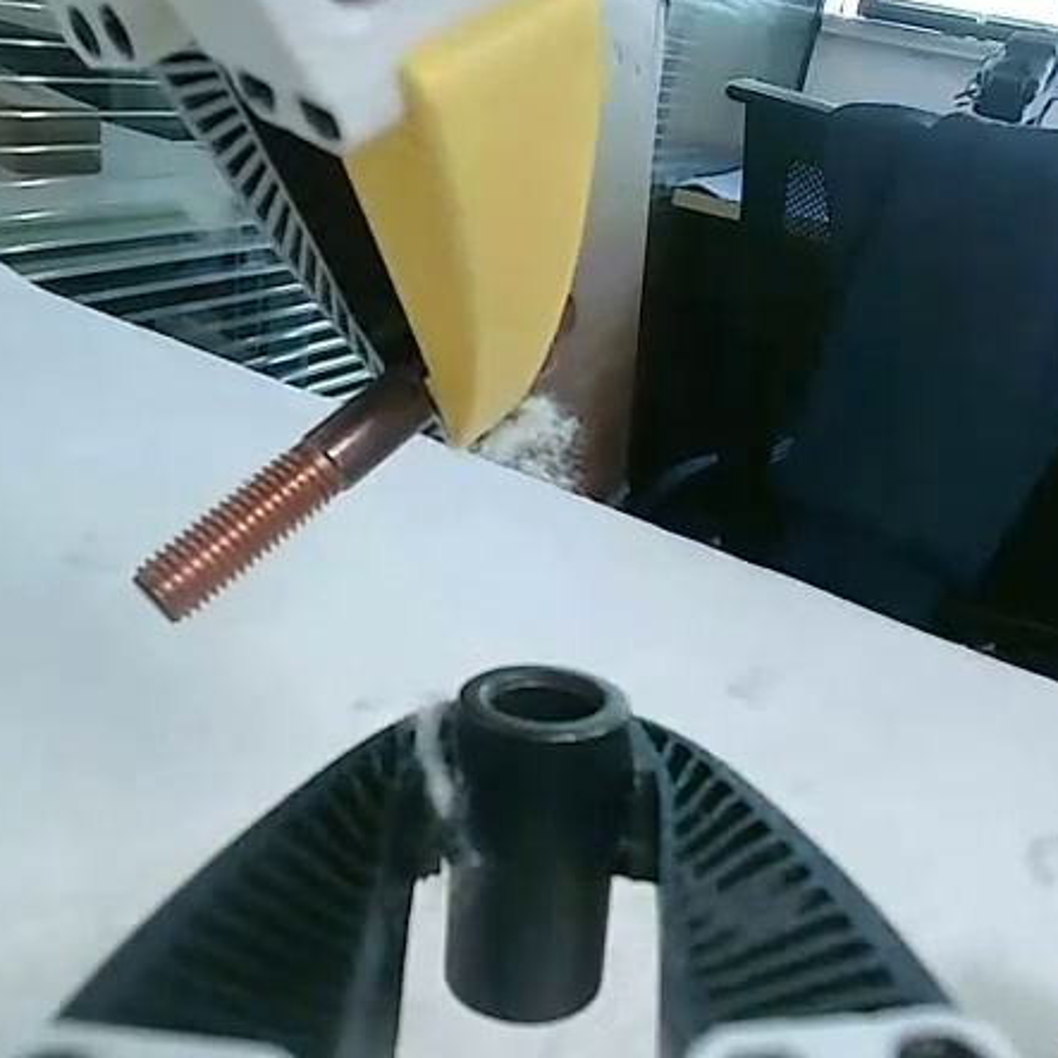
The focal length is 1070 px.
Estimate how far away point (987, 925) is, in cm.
29.5
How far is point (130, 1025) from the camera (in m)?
0.080
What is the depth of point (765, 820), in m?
0.108
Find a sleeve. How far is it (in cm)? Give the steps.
Pixel: (533, 825)
Edges: (503, 1019), (538, 665)
Apparent size = √((538 - 503)² + (1019 - 665)²) = 356 px
Physical size ≈ 4.0 cm
Depth = focal length · physical size / apparent size = 1070 · 4.0 / 356 = 12.0 cm
